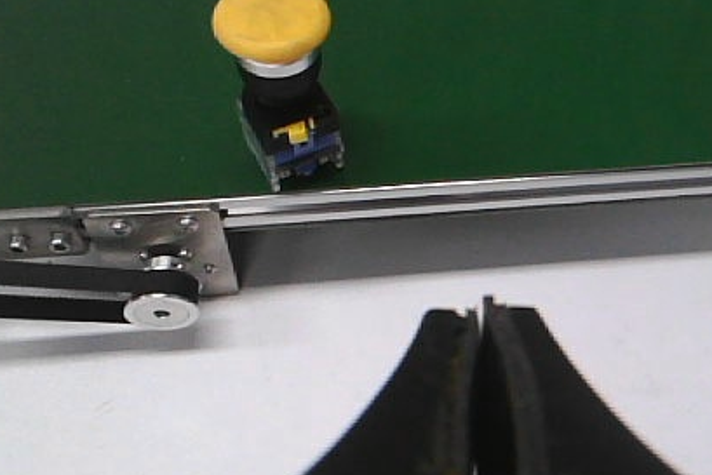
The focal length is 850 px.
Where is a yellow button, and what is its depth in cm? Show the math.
Position in the image: (267, 20)
Edge pixels: (213, 20), (329, 20)
Size in the image = 329 - 213 = 116 px
Actual size ~ 3.7 cm
Distance from the camera = focal length * actual size / size in the image = 850 * 3.7 / 116 = 27.1 cm
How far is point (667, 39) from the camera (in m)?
0.391
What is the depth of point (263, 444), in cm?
34.1
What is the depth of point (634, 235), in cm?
41.2
